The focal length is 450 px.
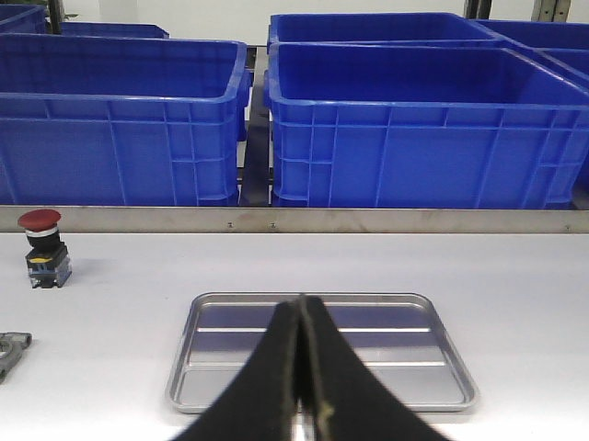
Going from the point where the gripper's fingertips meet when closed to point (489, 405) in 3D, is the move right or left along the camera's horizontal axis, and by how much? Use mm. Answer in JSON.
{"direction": "right", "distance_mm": 148}

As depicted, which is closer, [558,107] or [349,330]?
[349,330]

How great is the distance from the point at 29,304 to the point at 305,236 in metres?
0.320

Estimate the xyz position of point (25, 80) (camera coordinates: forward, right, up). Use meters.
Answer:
(0.802, -0.467, 0.228)

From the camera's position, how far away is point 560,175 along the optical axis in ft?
1.949

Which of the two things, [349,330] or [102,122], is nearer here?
[349,330]

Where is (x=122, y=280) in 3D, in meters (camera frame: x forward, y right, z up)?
(0.497, -0.184, -0.077)

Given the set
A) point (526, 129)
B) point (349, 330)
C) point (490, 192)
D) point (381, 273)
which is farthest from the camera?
point (490, 192)

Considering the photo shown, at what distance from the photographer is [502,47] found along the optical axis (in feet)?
2.695

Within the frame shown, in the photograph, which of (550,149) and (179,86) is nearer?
(550,149)

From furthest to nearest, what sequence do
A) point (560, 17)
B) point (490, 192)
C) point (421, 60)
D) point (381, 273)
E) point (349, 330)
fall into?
1. point (560, 17)
2. point (421, 60)
3. point (490, 192)
4. point (381, 273)
5. point (349, 330)

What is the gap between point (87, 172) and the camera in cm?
57.3

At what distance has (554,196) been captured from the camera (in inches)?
24.11

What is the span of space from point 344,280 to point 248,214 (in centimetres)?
16.8

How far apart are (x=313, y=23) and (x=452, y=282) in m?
0.782

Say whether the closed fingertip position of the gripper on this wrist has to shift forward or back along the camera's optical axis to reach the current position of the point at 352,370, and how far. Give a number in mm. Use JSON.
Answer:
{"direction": "back", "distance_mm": 37}

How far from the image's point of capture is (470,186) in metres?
0.604

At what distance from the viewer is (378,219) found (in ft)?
2.011

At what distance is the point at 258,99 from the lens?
1.019m

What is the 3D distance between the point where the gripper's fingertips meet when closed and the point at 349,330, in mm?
321

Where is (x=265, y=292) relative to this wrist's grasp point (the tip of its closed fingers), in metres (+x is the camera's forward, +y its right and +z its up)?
(0.350, -0.030, -0.053)

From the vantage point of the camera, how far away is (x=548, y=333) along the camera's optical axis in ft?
1.416

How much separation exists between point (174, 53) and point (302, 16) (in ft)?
1.326

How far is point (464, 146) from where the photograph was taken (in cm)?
57.0

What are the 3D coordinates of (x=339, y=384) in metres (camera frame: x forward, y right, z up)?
(0.075, 0.008, -0.029)

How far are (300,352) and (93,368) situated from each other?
346mm

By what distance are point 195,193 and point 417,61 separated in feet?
1.603
